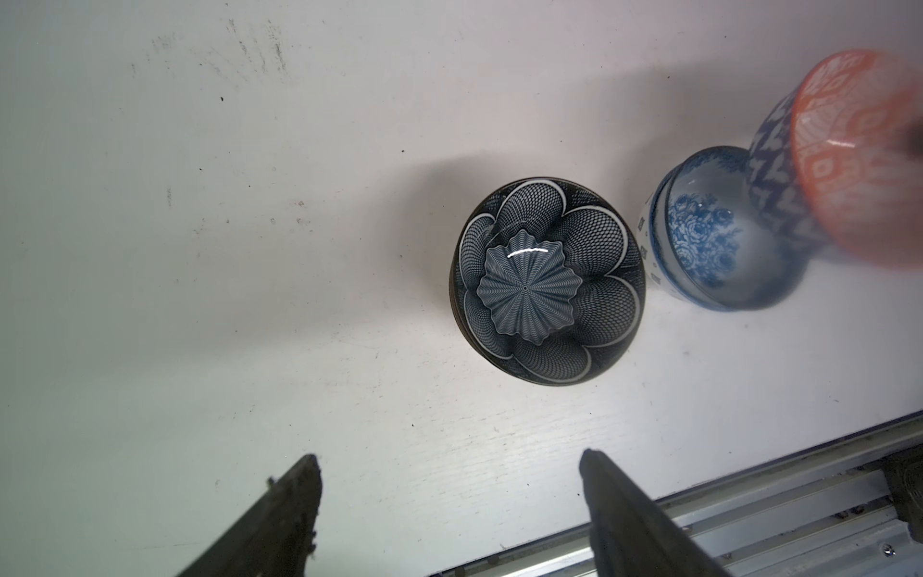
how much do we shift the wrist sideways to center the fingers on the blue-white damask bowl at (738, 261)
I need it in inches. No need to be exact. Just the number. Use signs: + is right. +10
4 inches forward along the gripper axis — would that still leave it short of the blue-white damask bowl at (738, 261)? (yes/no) yes
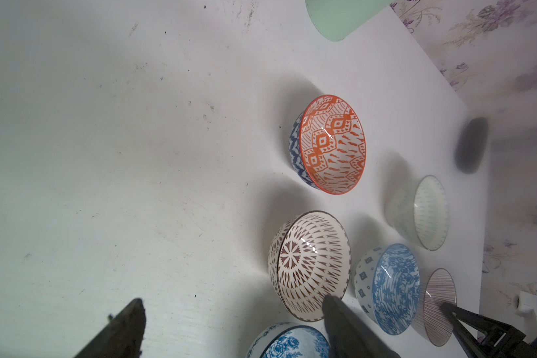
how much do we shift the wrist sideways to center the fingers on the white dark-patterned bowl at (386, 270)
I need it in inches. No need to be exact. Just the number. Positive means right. +10
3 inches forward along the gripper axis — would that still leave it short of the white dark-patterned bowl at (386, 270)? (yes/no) yes
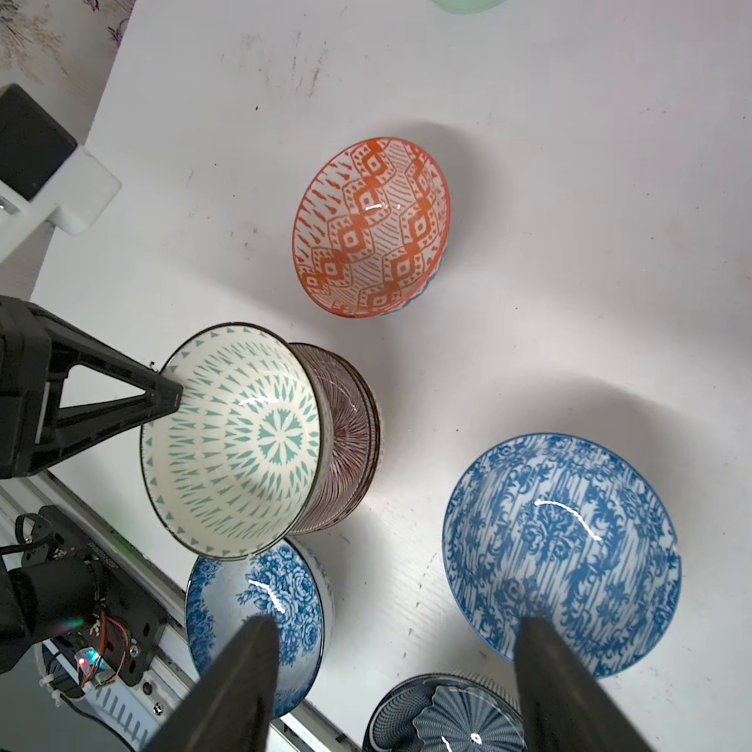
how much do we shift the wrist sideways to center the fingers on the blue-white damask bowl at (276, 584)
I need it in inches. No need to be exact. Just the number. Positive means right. -3
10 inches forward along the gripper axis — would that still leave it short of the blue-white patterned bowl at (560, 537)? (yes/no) no
